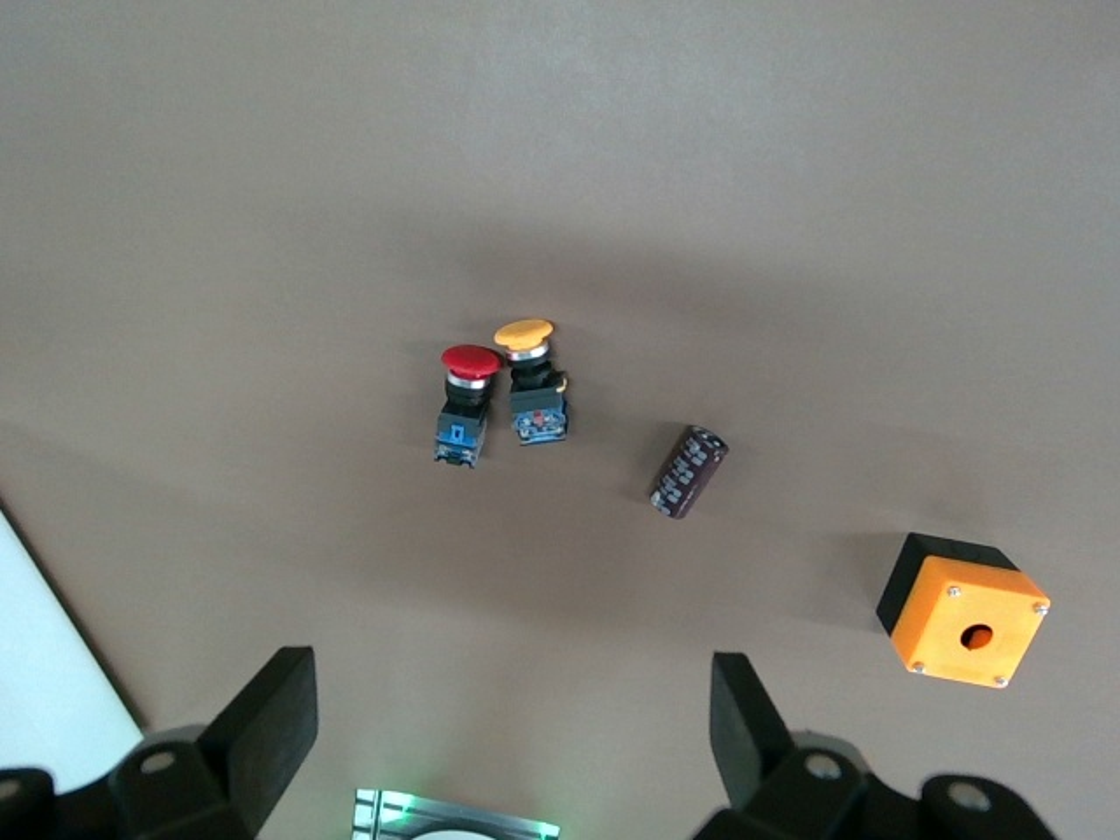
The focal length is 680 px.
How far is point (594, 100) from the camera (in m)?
0.405
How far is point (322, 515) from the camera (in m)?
0.529
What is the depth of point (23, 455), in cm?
52.8
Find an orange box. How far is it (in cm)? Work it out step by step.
Pixel: (963, 615)
Edge pixels: (934, 675), (988, 546)
Span in the image = sqrt((988 - 934)^2 + (675 - 546)^2) = 140 px
Physical span: about 10.2 cm
Distance from the camera = focal length * physical span / span in the image = 680 * 10.2 / 140 = 49.5 cm
